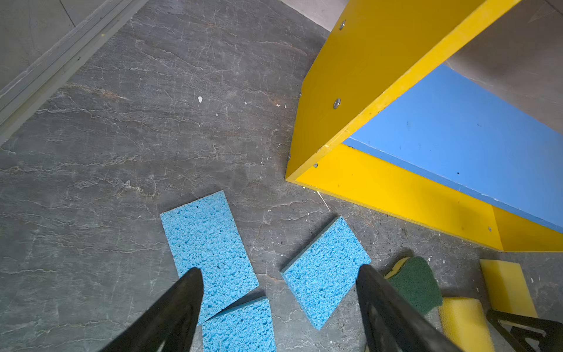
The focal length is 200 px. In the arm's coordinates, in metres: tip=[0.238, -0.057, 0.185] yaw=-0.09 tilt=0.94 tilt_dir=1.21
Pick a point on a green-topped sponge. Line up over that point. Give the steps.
Green-topped sponge: at (411, 279)
Where the gripper would land: (234, 270)
Error right in the picture ≈ 0.267 m
Error up in the picture ≈ -0.016 m
Picture right, in the arm's axes = (cos(yaw), sin(yaw)) = (cos(-0.09), sin(-0.09)) = (0.996, -0.090)
Picture up, in the arm's axes = (-sin(yaw), cos(yaw)) = (0.090, 0.996)
Move = error right × picture right + error up × picture up = 0.267 × (0.996, -0.090) + (-0.016) × (0.090, 0.996) = (0.264, -0.040) m
Goal = tip + move = (0.238, -0.057) + (0.264, -0.040) = (0.502, -0.097) m
Distance to move = √(0.264² + (-0.040)²) = 0.267 m
Lined up to begin with (within 0.02 m)? 0.267 ≥ 0.02, so no
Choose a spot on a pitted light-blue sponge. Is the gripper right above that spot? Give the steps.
Pitted light-blue sponge: at (319, 275)
Where the gripper would land: (234, 270)
Error right in the picture ≈ 0.112 m
Error up in the picture ≈ -0.008 m
Picture right, in the arm's axes = (cos(yaw), sin(yaw)) = (cos(-0.09), sin(-0.09)) = (0.996, -0.090)
Picture up, in the arm's axes = (-sin(yaw), cos(yaw)) = (0.090, 0.996)
Move = error right × picture right + error up × picture up = 0.112 × (0.996, -0.090) + (-0.008) × (0.090, 0.996) = (0.111, -0.018) m
Goal = tip + move = (0.238, -0.057) + (0.111, -0.018) = (0.349, -0.075) m
Distance to move = √(0.111² + (-0.018)²) = 0.112 m
Lined up (within 0.02 m)? 0.112 ≥ 0.02, so no
